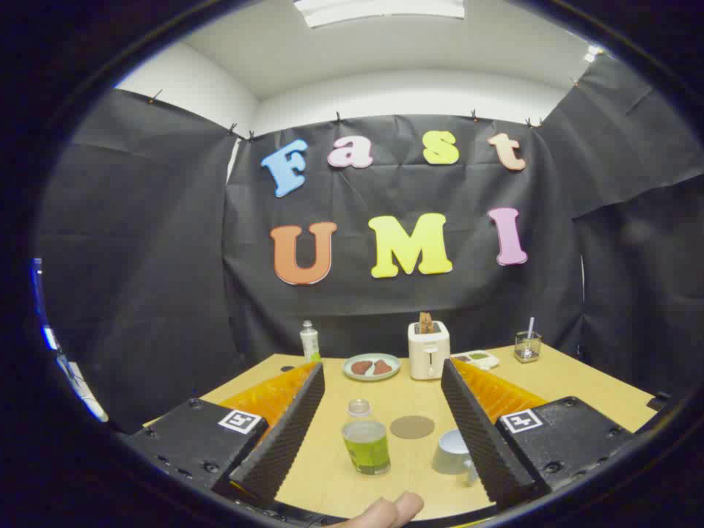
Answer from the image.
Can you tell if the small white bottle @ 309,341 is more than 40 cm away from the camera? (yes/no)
Yes

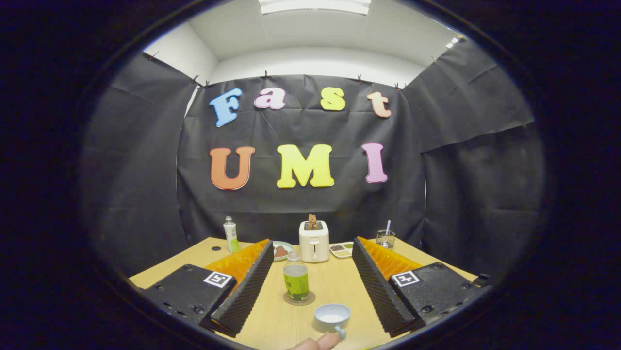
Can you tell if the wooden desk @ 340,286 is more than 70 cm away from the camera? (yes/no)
No

